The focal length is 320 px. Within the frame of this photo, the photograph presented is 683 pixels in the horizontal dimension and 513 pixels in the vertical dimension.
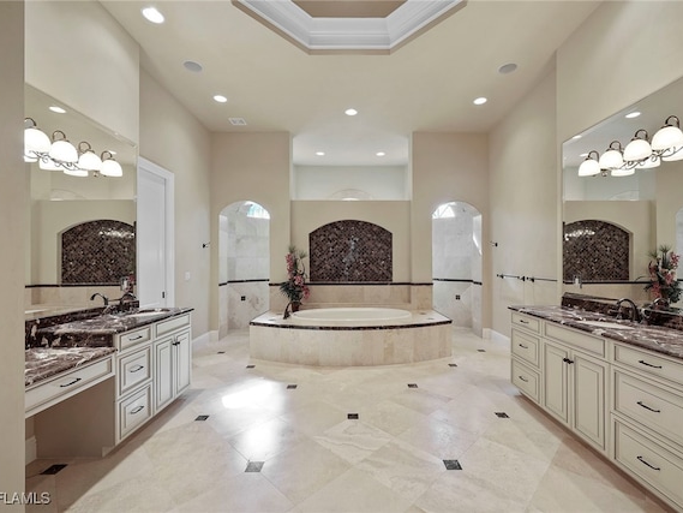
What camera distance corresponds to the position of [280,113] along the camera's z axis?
4855mm

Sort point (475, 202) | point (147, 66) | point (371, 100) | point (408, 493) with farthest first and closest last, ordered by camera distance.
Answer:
1. point (475, 202)
2. point (371, 100)
3. point (147, 66)
4. point (408, 493)

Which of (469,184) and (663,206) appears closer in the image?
(663,206)

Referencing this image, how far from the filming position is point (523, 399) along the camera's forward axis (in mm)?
3020

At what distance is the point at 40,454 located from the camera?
88.0 inches

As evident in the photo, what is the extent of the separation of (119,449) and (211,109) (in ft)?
14.1

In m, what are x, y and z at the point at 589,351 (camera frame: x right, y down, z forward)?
(1.72, 0.65, 2.15)

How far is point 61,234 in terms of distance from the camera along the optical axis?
8.14 ft

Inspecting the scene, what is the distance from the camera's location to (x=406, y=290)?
5654mm

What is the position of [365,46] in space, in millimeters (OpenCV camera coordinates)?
(265, -2225, 3387)

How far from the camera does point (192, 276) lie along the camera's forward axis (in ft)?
15.8

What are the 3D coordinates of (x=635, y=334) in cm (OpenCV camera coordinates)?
(186, 49, 196)

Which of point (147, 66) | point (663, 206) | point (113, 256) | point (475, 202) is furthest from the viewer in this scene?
point (475, 202)

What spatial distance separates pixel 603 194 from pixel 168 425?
414 centimetres

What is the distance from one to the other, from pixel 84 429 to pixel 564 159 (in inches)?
184

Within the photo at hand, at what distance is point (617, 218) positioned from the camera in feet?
8.35

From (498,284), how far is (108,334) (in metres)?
4.98

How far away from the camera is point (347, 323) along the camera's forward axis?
13.8ft

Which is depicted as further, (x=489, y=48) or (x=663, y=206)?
(x=489, y=48)

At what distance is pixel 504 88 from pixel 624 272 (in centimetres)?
281

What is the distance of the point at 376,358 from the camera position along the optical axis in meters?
4.05

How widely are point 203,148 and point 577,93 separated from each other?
5071 mm

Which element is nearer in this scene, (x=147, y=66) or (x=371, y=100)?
(x=147, y=66)
